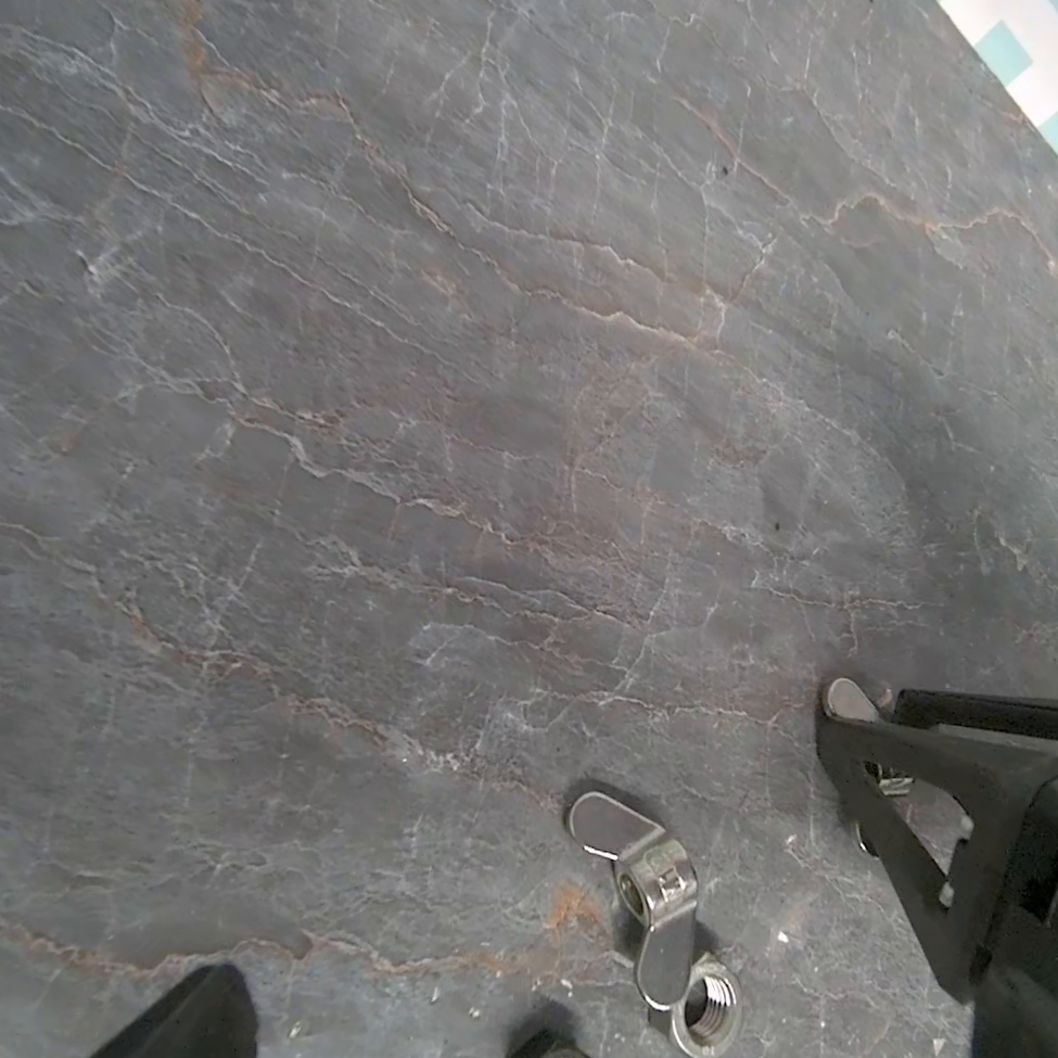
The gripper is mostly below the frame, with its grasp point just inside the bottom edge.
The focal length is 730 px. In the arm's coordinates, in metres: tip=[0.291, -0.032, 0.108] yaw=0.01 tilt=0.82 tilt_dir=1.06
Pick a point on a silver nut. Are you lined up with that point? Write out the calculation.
Silver nut: at (709, 1011)
Going straight down, the gripper lands at: (404, 905)
Error right in the image ≈ 0.089 m
Error up in the image ≈ -0.034 m
Image right, in the arm's axes = (cos(yaw), sin(yaw)) = (cos(0.01), sin(0.01)) = (1.000, 0.010)
Image up, in the arm's axes = (-sin(yaw), cos(yaw)) = (-0.010, 1.000)
Move = error right × image right + error up × image up = 0.089 × (1.000, 0.010) + (-0.034) × (-0.010, 1.000) = (0.089, -0.033) m
New position = tip + move = (0.291, -0.032) + (0.089, -0.033) = (0.380, -0.065) m
Distance to move = √(0.089² + (-0.033)²) = 0.095 m
Lined up (within 0.02 m)? 0.095 ≥ 0.02, so no
